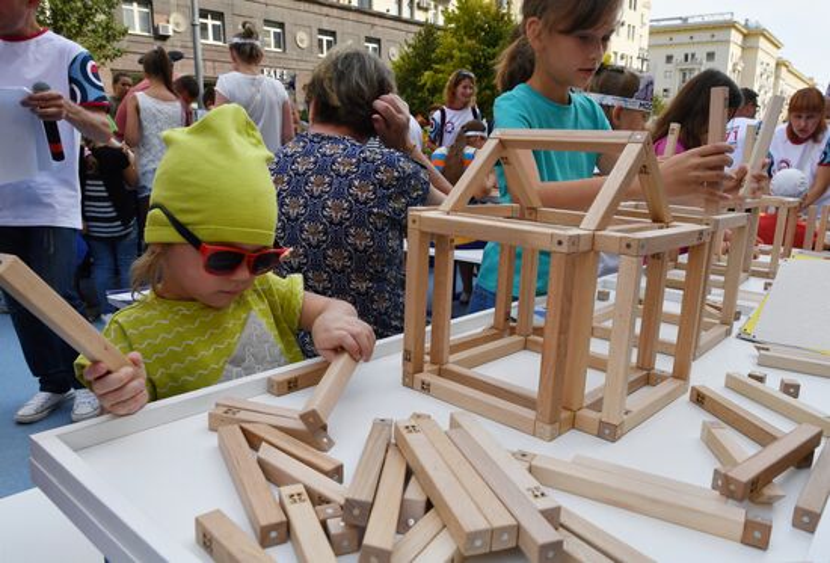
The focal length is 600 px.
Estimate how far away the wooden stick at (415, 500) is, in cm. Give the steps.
Endpoints: (413, 474), (400, 534)
True size ≈ 7.7 cm
Size in the image = √((413 − 400)² + (534 − 474)²) = 61 px
Depth = focal length × true size / size in the image = 600 × 7.7 / 61 = 75.7 cm
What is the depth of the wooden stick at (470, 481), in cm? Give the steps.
Endpoints: (426, 414), (509, 548)
True size ≈ 19.7 cm
Size in the image = √((509 − 426)² + (548 − 414)²) = 158 px
Depth = focal length × true size / size in the image = 600 × 19.7 / 158 = 74.8 cm
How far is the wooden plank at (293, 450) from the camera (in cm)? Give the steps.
Endpoints: (241, 429), (343, 469)
True size ≈ 16.5 cm
Size in the image = √((343 − 241)² + (469 − 429)²) = 110 px
Depth = focal length × true size / size in the image = 600 × 16.5 / 110 = 90.0 cm
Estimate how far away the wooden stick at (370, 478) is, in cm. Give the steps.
Endpoints: (382, 418), (351, 525)
True size ≈ 14.7 cm
Size in the image = √((382 − 351)² + (525 − 418)²) = 111 px
Depth = focal length × true size / size in the image = 600 × 14.7 / 111 = 79.5 cm
